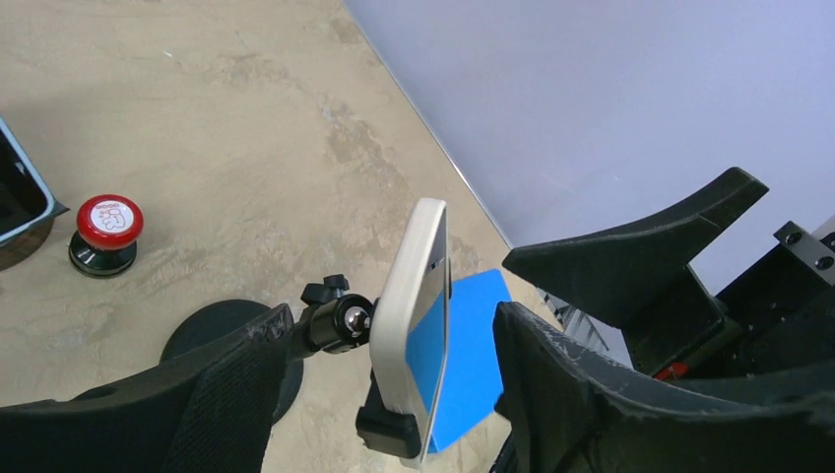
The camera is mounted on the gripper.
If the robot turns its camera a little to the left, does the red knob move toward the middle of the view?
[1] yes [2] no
[1]
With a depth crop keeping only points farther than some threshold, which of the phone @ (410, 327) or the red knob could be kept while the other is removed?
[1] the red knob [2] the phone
[1]
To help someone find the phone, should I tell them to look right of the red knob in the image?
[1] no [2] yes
[2]
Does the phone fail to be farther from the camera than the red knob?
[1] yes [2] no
[1]
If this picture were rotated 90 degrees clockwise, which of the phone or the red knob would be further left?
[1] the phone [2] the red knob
[1]
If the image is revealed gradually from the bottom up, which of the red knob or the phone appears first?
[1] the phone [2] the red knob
[1]
